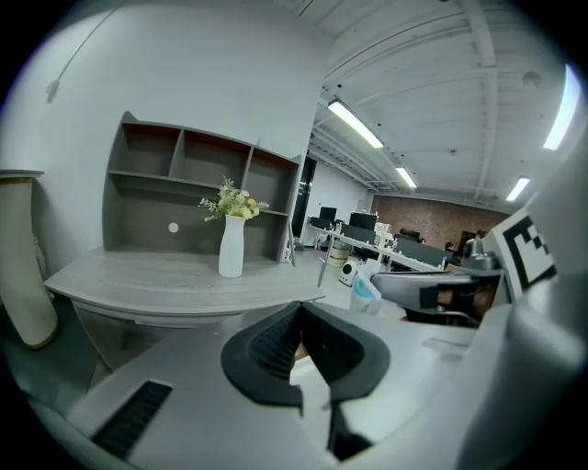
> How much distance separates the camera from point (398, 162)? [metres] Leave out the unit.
2.853
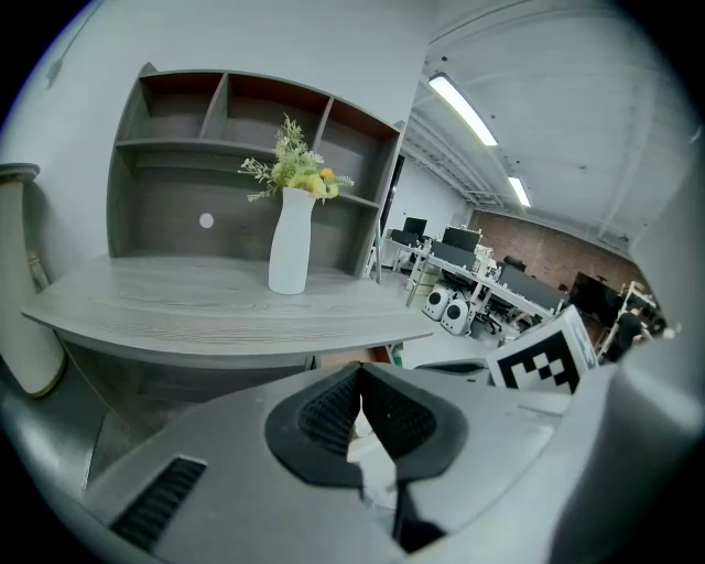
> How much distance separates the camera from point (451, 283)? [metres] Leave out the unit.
2.840
